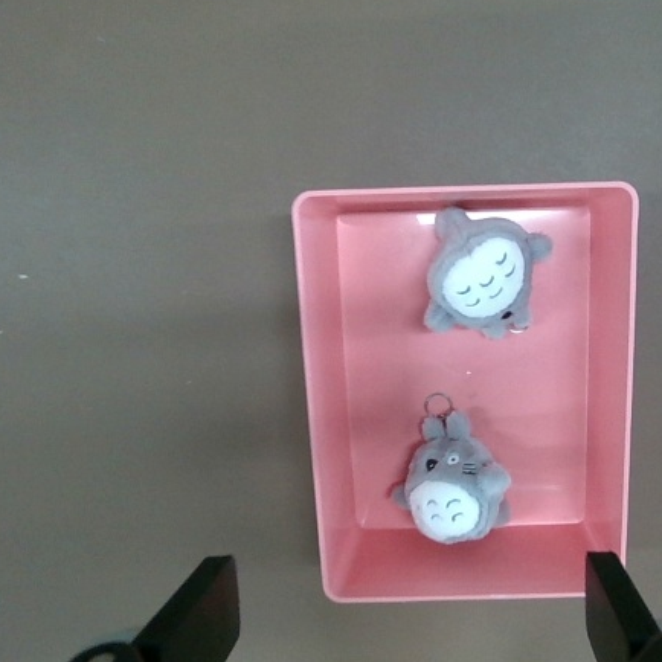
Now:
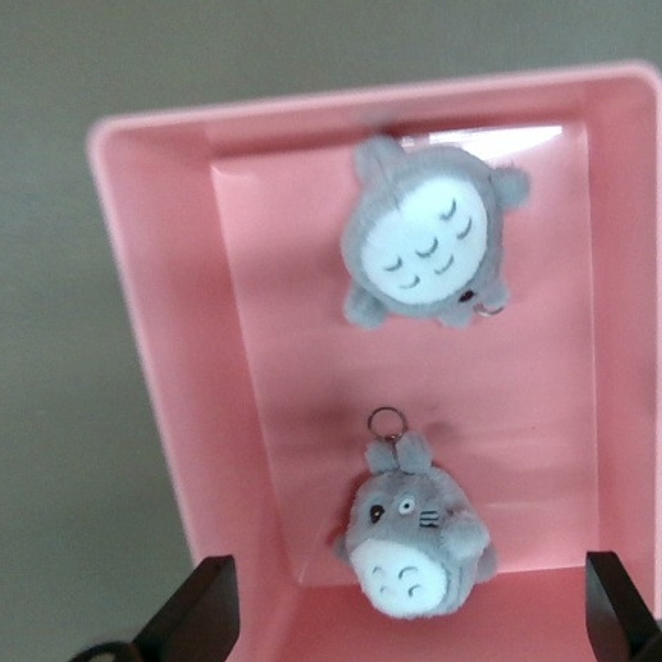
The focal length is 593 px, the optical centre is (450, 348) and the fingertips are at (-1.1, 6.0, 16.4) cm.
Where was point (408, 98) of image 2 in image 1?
[477, 190]
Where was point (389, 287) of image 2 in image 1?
[459, 305]
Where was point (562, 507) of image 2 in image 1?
[559, 476]
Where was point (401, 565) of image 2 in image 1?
[449, 498]
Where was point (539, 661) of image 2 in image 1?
[540, 576]
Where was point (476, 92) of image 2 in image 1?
[520, 189]
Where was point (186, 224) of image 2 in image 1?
[325, 255]
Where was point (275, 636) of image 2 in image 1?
[348, 555]
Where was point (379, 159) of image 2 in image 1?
[456, 223]
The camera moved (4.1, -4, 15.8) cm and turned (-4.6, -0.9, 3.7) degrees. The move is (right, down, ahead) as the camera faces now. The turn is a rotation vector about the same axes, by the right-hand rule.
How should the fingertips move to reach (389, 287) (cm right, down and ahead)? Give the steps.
In image 1: (459, 305)
Lens distortion: small
With the camera's turn undone = (459, 305) rotated by (4.6, 0.9, -3.7) degrees = (464, 256)
Disparity in x = 464 - 389 = 75 px
Pixels from centre = 464 - 450 = 14 px
Depth = (focal length * move right - pixels from centre * move ahead) / disparity = (593 * 4.1 - 14 * 15.8) / 75 = (2431.3 - 221.2) / 75 = 2210.1 / 75 = 29.5 cm
Right of the camera = (x - centre x) * depth / focal length = (389 - 450) * 29.5 / 593 = -3.0 cm
Down from the camera = (y - centre y) * depth / focal length = (287 - 348) * 29.5 / 593 = -3.0 cm
Offset = (right, down, depth) - fingertips = (-3.0, -3.0, 29.5) - (-1.1, 6.0, 16.4) = (-1.9, -9.0, 13.1) cm
Would closing now pinch that exact spot? no
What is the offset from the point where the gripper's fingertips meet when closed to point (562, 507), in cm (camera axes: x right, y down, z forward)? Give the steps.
In image 1: (559, 476)
Lens distortion: small
With the camera's turn undone = (559, 476) rotated by (4.6, 0.9, -3.7) degrees = (574, 420)
Disparity in y = 420 - 507 = -87 px
Pixels from centre = 420 - 348 = 72 px
Depth = (focal length * move down - pixels from centre * move ahead) / disparity = (593 * (-4) - 72 * 15.8) / (-87) = (-2372 - 1137.6) / (-87) = -3509.6 / (-87) = 40.3 cm
Right of the camera = (x - centre x) * depth / focal length = (562 - 450) * 40.3 / 593 = 7.6 cm
Down from the camera = (y - centre y) * depth / focal length = (507 - 348) * 40.3 / 593 = 10.8 cm
Offset = (right, down, depth) - fingertips = (7.6, 10.8, 40.3) - (-1.1, 6.0, 16.4) = (8.7, 4.8, 23.9) cm
Would closing now pinch that exact spot? no
